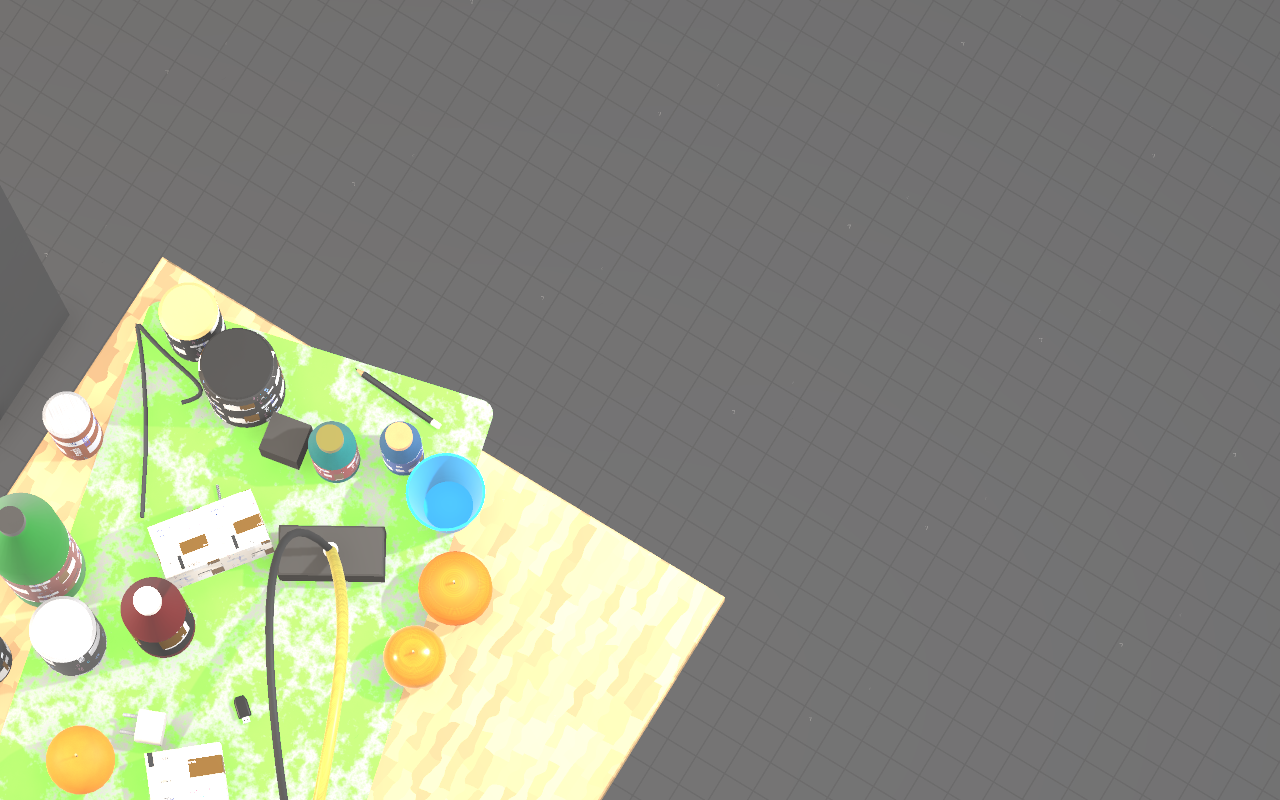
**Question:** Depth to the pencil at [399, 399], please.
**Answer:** Approximately 5.08 metres.

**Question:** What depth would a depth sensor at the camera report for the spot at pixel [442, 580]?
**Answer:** Approximately 4.97 metres.

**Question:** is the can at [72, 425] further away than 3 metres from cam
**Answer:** Yes.

